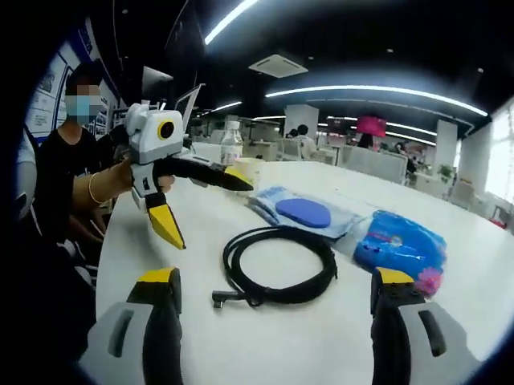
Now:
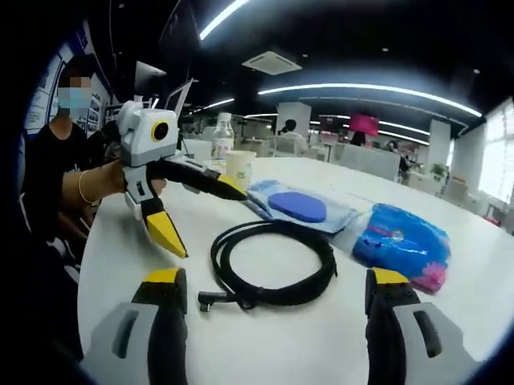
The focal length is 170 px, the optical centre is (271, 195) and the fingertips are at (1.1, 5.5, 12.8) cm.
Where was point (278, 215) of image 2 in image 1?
[284, 221]
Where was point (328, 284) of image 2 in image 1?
[328, 286]
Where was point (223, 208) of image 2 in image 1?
[234, 214]
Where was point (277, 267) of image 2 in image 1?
[284, 269]
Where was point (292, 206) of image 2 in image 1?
[298, 212]
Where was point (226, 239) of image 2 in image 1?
[237, 243]
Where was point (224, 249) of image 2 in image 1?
[235, 253]
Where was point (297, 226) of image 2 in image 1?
[302, 231]
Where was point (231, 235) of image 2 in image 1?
[242, 240]
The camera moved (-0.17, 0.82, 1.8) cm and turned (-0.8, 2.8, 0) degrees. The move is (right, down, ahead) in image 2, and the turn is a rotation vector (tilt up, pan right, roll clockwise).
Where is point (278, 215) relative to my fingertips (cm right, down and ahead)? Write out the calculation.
Match in image 1: (284, 221)
Lens distortion: small
With the camera's turn undone = (284, 221) rotated by (0.8, -2.8, 0) degrees = (276, 219)
Shift in y = 219 - 215 = 4 px, too small to triangulate
Depth ≈ 27.2 cm
Right of the camera = (x - centre x) × depth / focal length = (278 - 271) × 27.2 / 170 = 1.1 cm
Down from the camera = (y - centre y) × depth / focal length = (215 - 195) × 27.2 / 170 = 3.2 cm
From the fingertips = (right, down, depth) - fingertips = (1.1, 3.2, 27.2) - (1.1, 5.5, 12.8) = (0.0, -2.3, 14.4) cm
Between the fingers? no
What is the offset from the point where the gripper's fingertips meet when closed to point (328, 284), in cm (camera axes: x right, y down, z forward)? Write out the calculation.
Match in image 1: (328, 286)
Lens distortion: too large to triangulate
Depth ≈ 13.9 cm
Right of the camera ≈ 5.4 cm
Down from the camera ≈ 8.5 cm
From the fingertips = (right, down, depth) - fingertips = (5.4, 8.5, 13.9) - (1.1, 5.5, 12.8) = (4.3, 3.0, 1.1) cm
Between the fingers? no
